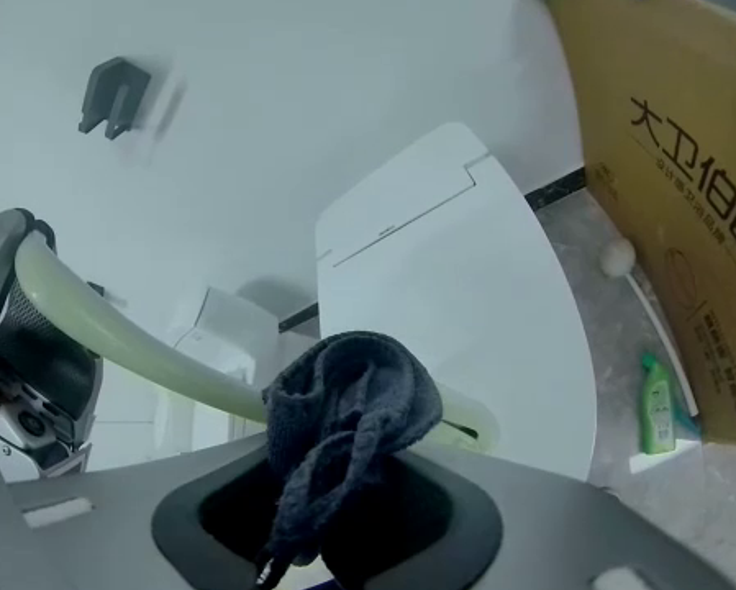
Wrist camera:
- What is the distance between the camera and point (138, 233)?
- 669 mm
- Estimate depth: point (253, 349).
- 789 mm
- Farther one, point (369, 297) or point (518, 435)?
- point (369, 297)
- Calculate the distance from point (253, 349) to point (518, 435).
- 799 mm
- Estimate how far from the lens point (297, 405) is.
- 75 mm
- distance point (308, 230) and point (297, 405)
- 781 mm
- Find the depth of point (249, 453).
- 69 mm
